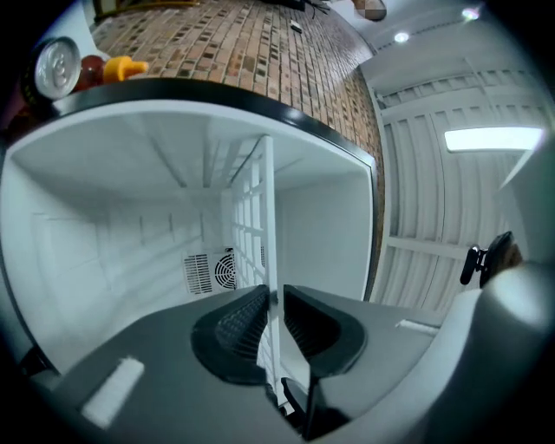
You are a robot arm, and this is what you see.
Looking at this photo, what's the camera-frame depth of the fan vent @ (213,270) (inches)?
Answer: Depth: 9.7 inches.
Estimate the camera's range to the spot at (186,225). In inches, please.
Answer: Estimated at 8.3 inches.
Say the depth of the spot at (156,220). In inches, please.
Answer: I'd estimate 7.4 inches.
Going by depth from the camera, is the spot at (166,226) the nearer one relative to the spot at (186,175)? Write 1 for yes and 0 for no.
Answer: 0
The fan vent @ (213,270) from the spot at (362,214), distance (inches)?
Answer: I'd say 11.2 inches.
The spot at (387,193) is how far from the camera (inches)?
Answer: Somewhere near 42.1 inches.
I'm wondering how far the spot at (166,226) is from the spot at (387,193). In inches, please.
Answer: I'd say 62.9 inches.
